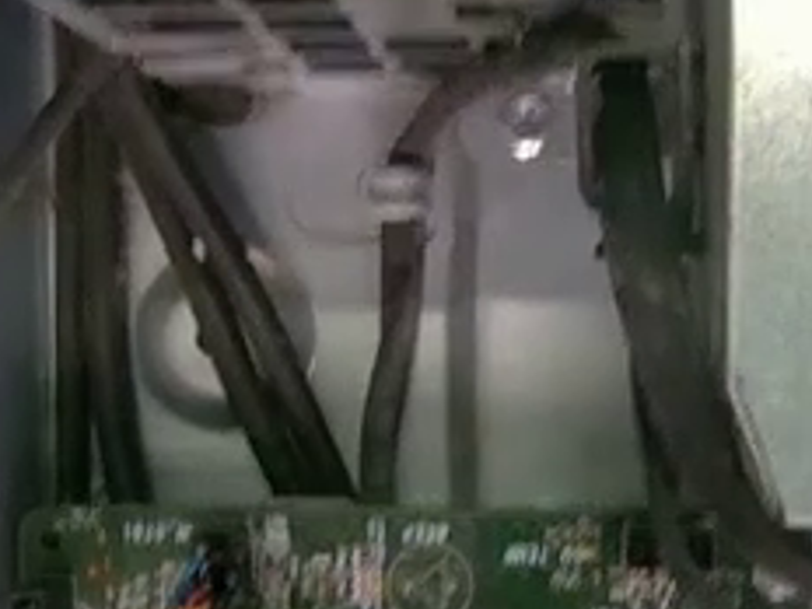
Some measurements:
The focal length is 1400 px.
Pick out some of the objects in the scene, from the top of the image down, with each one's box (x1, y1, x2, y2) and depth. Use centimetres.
- black cable: [357, 14, 609, 504]; 16.7 cm
- black cable: [105, 80, 357, 497]; 20.9 cm
- black cable: [77, 119, 154, 504]; 21.3 cm
- black cable: [52, 122, 94, 504]; 21.2 cm

